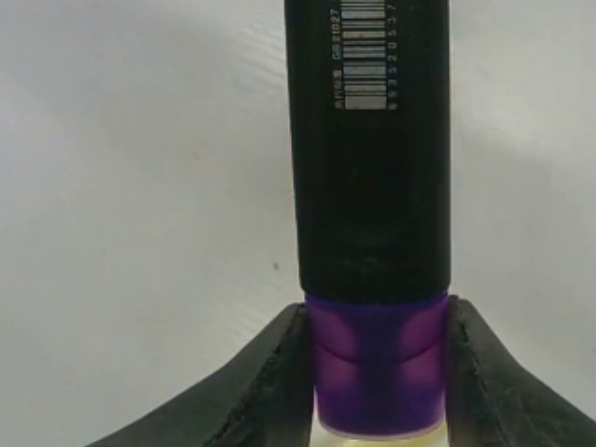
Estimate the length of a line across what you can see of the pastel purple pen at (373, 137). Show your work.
True size: about 2.6 cm
Edge pixels: (292, 141), (448, 134)
Size in pixels = sqrt((448 - 292)^2 + (141 - 134)^2) = 156 px
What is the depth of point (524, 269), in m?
0.28
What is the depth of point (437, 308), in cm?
13.6
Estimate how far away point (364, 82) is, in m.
0.12
